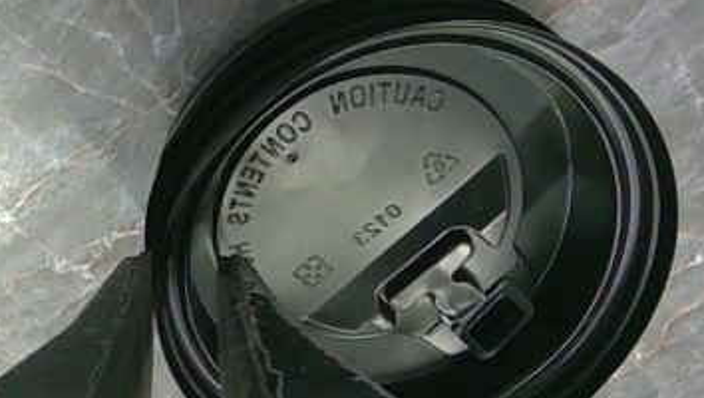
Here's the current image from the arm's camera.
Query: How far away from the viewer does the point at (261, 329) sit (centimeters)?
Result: 10.7 centimeters.
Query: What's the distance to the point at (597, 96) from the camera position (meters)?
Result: 0.151 meters.
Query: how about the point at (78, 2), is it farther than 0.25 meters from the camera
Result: No.
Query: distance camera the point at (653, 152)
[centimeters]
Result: 15.8 centimeters.
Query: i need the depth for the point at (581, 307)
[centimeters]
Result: 17.1 centimeters.
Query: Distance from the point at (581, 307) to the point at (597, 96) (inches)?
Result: 1.7 inches.
